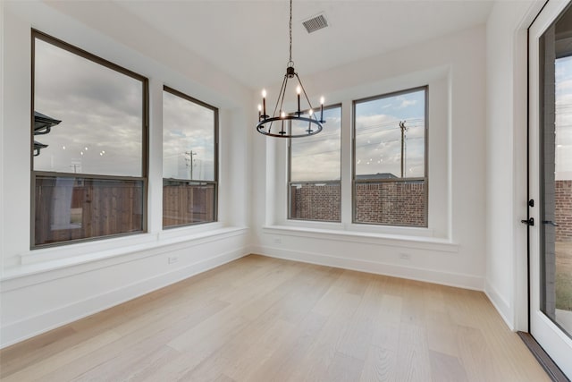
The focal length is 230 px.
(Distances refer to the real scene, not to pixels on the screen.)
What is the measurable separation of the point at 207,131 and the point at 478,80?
421 cm

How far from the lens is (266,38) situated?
3141 mm

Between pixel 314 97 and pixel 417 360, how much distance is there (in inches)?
149

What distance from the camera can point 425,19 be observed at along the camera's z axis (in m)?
2.78

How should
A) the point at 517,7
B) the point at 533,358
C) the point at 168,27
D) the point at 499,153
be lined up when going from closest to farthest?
the point at 533,358, the point at 517,7, the point at 499,153, the point at 168,27

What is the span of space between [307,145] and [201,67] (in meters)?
2.27

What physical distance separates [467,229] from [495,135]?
1180 mm

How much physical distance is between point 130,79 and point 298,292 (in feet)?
12.0

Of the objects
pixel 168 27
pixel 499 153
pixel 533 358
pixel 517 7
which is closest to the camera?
pixel 533 358

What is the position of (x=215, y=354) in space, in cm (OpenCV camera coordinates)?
(-54, 125, 175)

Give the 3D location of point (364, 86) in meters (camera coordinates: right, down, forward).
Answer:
(1.25, -1.67, 3.65)

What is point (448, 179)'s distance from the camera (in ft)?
10.8

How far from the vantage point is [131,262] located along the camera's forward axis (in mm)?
2709

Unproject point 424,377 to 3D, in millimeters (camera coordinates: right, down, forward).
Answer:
(919, 1243, 1524)

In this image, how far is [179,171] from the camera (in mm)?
3861

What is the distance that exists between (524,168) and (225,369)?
294cm

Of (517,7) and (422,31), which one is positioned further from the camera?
(422,31)

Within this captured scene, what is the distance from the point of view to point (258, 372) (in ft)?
5.18

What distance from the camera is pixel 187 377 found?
1.53 meters

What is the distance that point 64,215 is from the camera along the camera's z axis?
101 inches

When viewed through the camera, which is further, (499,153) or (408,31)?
(408,31)

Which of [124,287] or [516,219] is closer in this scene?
[516,219]

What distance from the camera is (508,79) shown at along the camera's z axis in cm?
221
